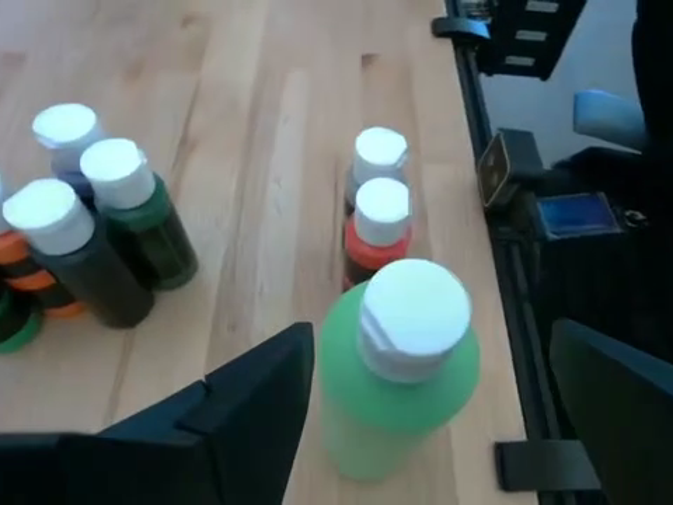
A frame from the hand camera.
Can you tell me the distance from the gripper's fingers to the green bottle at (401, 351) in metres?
0.008 m
